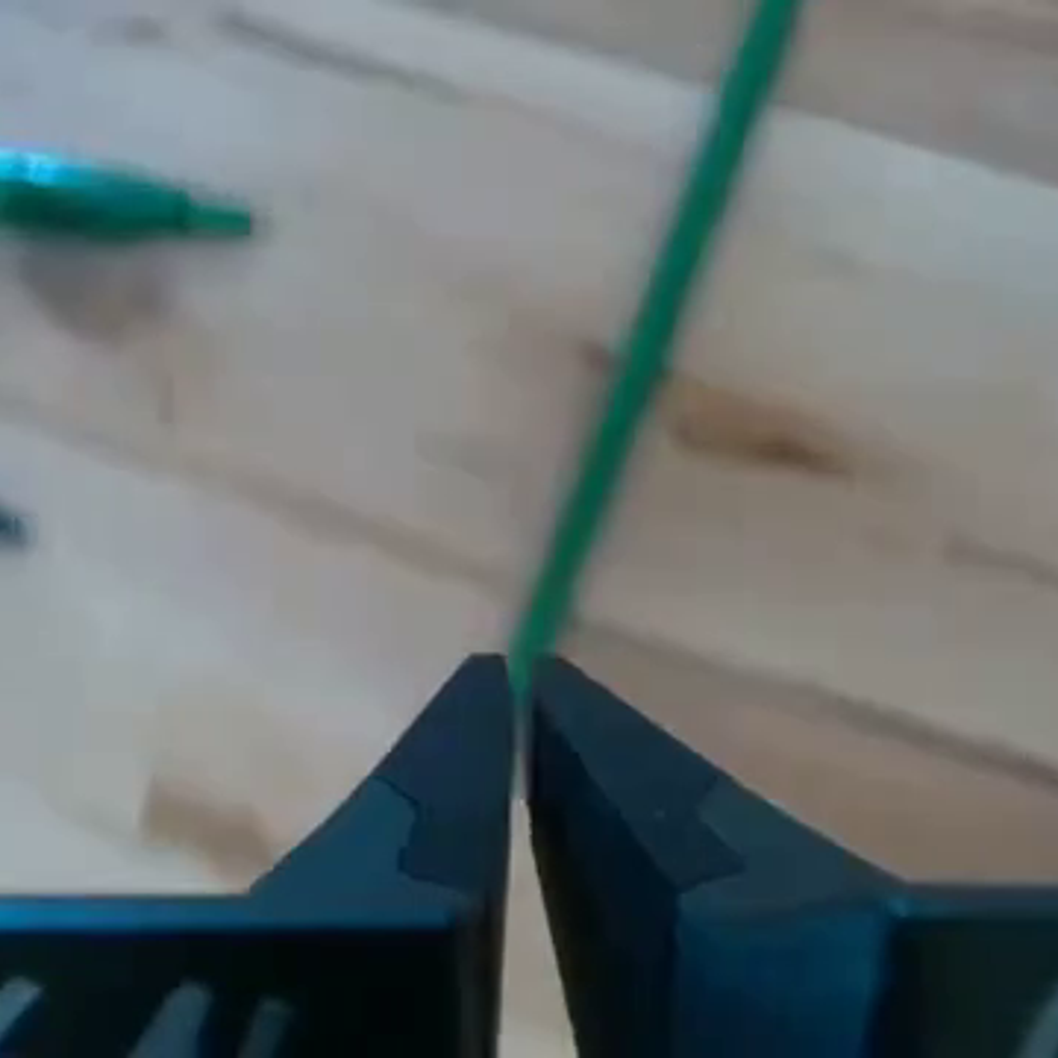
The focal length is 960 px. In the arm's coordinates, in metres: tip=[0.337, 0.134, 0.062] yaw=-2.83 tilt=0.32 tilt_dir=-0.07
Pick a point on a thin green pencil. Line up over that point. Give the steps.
Thin green pencil: pixel (653, 324)
Spot straight below the gripper: (604, 542)
Offset right in the picture: about 0.007 m
Offset up in the picture: about 0.039 m
Picture right, in the arm's axes = (cos(yaw), sin(yaw)) = (cos(-2.83), sin(-2.83)) = (-0.952, -0.307)
Picture up, in the arm's axes = (-sin(yaw), cos(yaw)) = (0.307, -0.952)
Move = offset right * picture right + offset up * picture up = 0.007 * (-0.952, -0.307) + 0.039 * (0.307, -0.952) = (0.005, -0.039) m
Target = tip + move = (0.337, 0.134) + (0.005, -0.039) = (0.342, 0.095) m
Distance to move = sqrt(0.005^2 + (-0.039)^2) = 0.039 m
Lined up before moving (within 0.02 m)? 0.039 >= 0.02, so no
